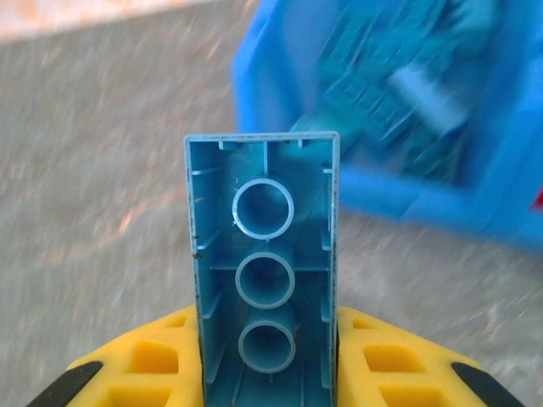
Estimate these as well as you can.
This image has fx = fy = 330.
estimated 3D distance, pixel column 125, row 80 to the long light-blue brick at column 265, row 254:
37.0 cm.
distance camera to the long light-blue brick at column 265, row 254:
8.0 cm.
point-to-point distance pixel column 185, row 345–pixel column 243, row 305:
2.2 cm.
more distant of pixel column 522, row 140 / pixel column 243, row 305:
Pixel column 522, row 140.
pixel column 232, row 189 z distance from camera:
9.1 cm.
